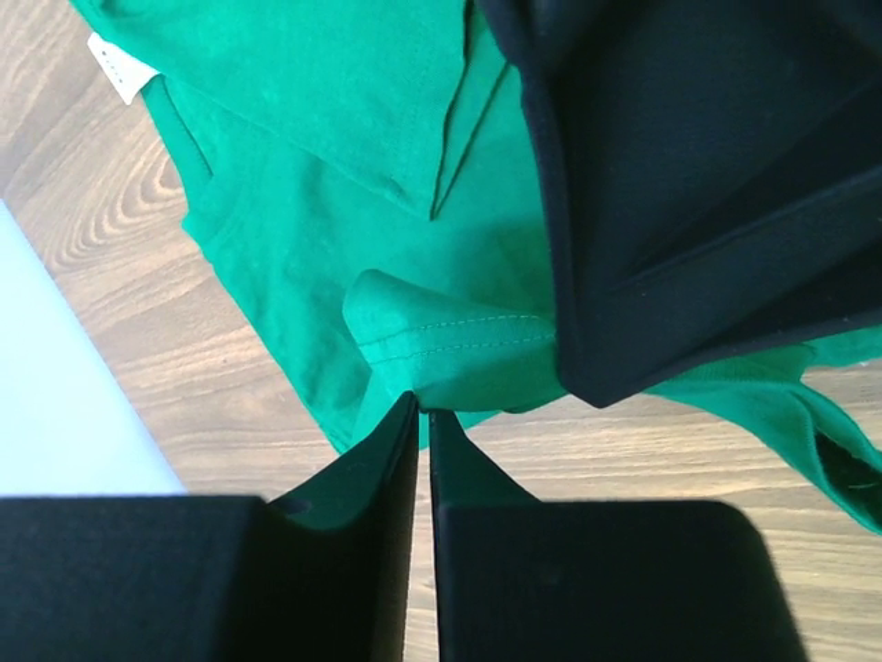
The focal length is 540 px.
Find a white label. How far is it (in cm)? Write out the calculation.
Pixel: (121, 66)
Opposite edges: (88, 39), (141, 87)
Size in pixels = √((141 - 88)² + (87 - 39)²) = 72 px
Physical size ≈ 3.5 cm
Depth = focal length × physical size / size in pixels = 540 × 3.5 / 72 = 26.2 cm
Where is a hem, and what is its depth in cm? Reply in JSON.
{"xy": [455, 338], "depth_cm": 13.9}
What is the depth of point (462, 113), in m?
0.189
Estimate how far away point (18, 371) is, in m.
0.387
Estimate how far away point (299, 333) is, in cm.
26.5
